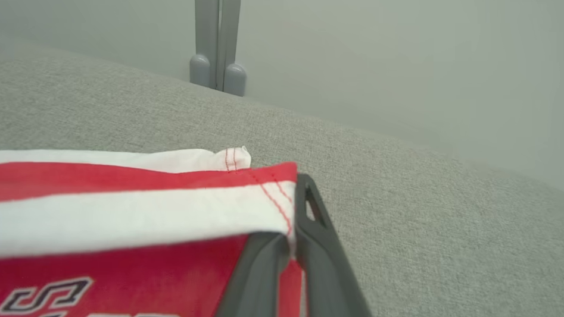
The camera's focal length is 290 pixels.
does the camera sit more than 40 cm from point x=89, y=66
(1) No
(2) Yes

(1) No

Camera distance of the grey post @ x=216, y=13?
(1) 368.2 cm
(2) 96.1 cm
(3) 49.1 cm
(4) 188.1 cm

(3) 49.1 cm

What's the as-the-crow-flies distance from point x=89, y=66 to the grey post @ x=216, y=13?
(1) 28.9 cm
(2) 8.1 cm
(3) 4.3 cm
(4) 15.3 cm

(1) 28.9 cm

